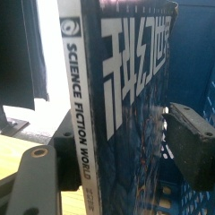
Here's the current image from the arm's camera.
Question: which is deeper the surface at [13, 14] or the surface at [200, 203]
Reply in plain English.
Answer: The surface at [13, 14] is the farther one.

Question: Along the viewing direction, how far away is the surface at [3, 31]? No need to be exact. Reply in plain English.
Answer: It's about 121 cm away.

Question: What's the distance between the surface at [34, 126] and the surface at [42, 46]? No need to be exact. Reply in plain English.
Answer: About 71 cm, straight-line.

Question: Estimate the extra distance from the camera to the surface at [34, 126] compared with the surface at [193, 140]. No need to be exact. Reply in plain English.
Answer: The surface at [34, 126] is 148 cm farther back.

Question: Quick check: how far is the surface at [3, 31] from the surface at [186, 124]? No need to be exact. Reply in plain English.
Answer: I'd say 140 cm.

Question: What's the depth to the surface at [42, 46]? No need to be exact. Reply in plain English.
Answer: Estimated at 172 cm.

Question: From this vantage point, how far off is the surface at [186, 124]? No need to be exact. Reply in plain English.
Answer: It's about 8 cm away.

